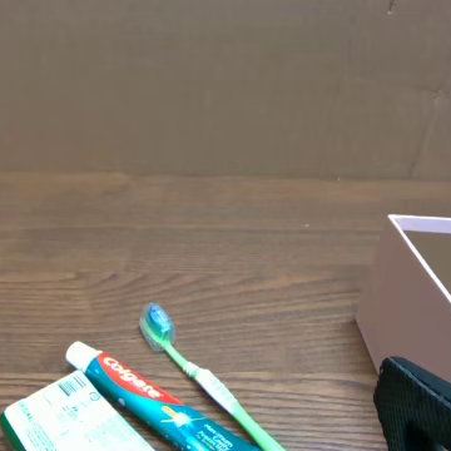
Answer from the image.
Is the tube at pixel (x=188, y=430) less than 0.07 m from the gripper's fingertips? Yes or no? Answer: no
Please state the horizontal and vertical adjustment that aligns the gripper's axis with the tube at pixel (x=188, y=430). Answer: 0.006 m right and 0.148 m down
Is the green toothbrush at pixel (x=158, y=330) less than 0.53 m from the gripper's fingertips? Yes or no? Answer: yes
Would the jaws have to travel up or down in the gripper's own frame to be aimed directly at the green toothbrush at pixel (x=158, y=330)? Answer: down
